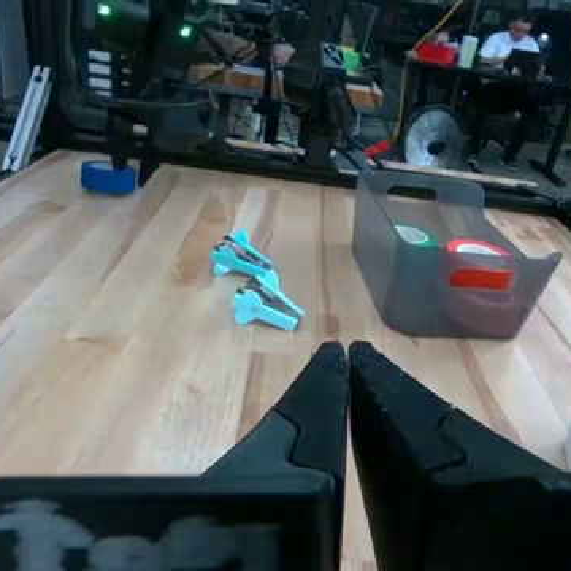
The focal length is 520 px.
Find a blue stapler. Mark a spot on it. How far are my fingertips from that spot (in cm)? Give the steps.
Where the fingertips would meet: at (357, 373), depth ≈ 10.9 cm
Blue stapler: at (264, 303), depth ≈ 41.6 cm
Forward = object depth - fingertip depth = 41.6 - 10.9 = 30.7 cm
Right of the fingertips ≈ -4.5 cm
Down from the fingertips ≈ -0.4 cm
Total distance = √(forward² + right² + down²) = √(30.7² + (-4.5)² + (-0.4)²) = 31.0 cm
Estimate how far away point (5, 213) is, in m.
0.519
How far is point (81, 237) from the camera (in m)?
0.496
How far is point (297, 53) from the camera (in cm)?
65.7
